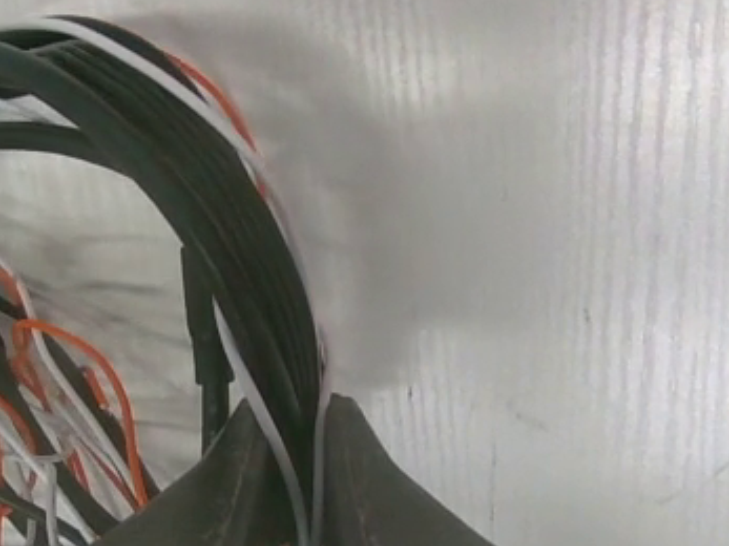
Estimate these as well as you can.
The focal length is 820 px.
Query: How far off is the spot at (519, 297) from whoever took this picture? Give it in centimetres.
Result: Around 20.3 centimetres.
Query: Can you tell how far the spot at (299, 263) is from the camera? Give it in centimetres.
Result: That's 20.9 centimetres.
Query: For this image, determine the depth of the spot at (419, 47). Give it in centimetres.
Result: That's 19.3 centimetres.
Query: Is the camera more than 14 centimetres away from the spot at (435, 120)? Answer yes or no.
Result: Yes.
